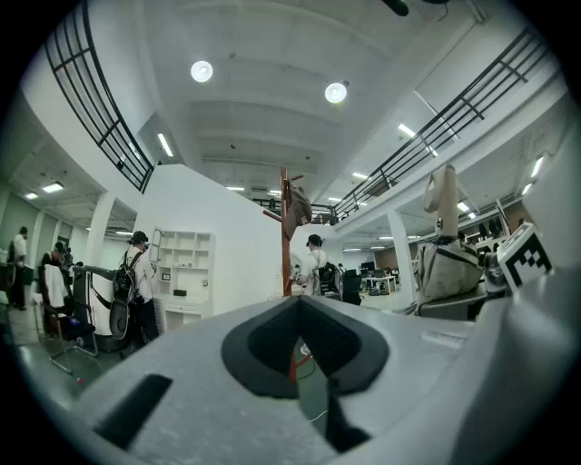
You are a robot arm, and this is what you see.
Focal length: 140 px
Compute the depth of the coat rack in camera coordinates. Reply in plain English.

The coat rack lies at roughly 0.59m from the camera.

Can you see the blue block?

no

